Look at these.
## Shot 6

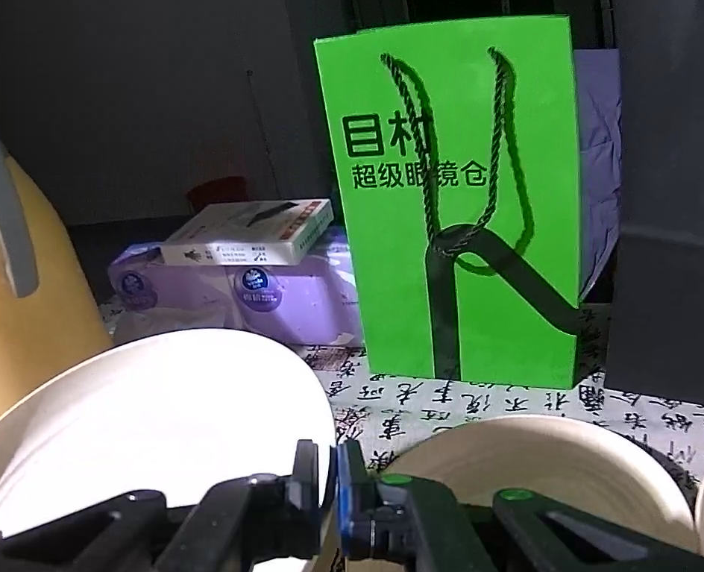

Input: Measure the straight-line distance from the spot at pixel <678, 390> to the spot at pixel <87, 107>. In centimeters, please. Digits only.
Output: 332.2
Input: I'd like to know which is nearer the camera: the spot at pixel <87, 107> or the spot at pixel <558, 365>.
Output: spot at pixel <558, 365>
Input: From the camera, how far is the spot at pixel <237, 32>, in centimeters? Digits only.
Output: 250.8
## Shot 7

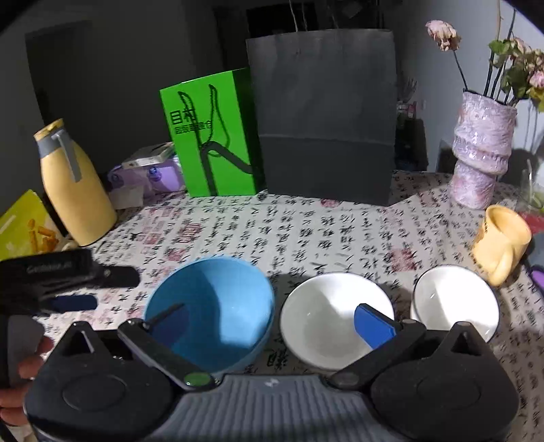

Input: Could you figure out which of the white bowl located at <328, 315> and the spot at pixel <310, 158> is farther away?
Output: spot at pixel <310, 158>
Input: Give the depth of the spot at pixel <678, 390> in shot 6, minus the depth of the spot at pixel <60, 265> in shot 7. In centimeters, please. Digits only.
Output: 24.7
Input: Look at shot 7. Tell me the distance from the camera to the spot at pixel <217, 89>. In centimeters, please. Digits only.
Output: 40.7
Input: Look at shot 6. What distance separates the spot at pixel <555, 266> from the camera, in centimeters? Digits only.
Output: 37.2
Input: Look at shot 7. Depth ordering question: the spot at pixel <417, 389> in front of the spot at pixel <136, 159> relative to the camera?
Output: Yes.
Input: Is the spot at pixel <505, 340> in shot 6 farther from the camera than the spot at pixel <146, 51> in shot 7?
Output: No.
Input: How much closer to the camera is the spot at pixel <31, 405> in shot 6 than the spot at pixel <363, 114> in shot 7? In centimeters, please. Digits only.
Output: 13.5
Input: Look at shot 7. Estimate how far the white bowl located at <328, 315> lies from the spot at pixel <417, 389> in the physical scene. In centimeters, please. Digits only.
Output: 25.6
